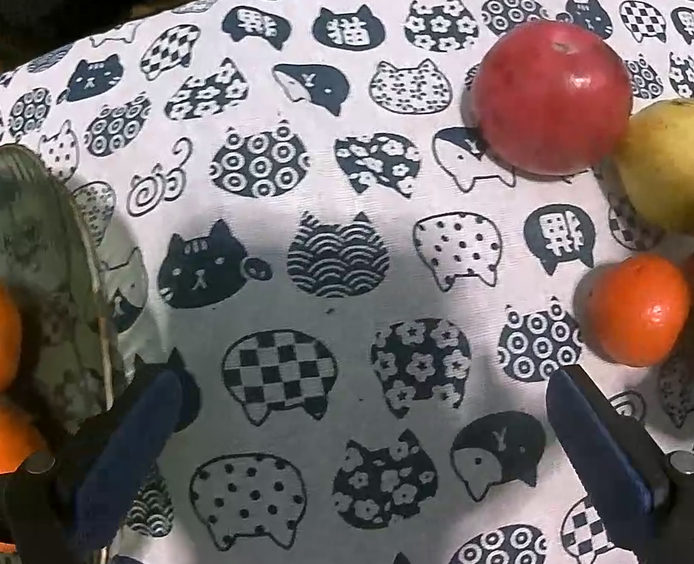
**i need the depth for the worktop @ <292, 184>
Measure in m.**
0.177

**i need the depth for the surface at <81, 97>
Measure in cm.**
20.3

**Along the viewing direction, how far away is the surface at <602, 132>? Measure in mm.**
155

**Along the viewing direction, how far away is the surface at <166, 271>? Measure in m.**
0.169

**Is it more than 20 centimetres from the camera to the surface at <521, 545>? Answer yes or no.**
no

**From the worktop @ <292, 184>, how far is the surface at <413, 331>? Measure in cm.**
7.5

